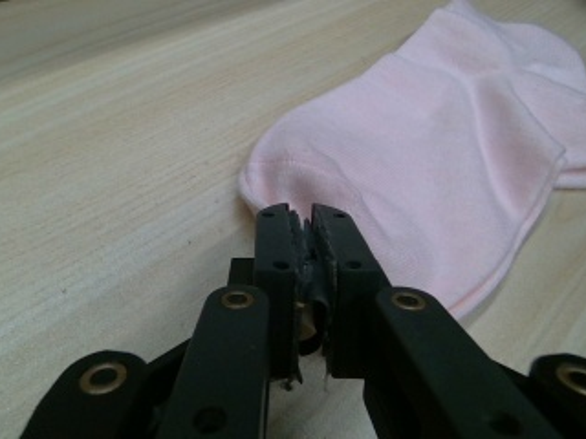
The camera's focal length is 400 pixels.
**Estimate the distance from the camera to the point at (398, 385). (in metres) Reply in plain English.**
I'd say 0.063 m.

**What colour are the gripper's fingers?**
The gripper's fingers are black.

**I'd like to know how much farther the point at (475, 145) is than the point at (246, 205) from where the camera is. (in metres) Reply in plain English.**
0.038 m.

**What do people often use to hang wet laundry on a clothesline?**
Clothes pegs

**Pick the nearer of the point at (37, 397) and the point at (361, 152). Reply in plain English.**
Closer: the point at (37, 397)

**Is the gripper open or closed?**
The gripper is closed, or very nearly so.

**Is the pink sock @ (436, 165) farther from the camera than the point at (158, 306), or is it the other way around? Reply in plain English.**
The pink sock @ (436, 165) is further away.

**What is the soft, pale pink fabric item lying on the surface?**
It looks like a pair of socks.

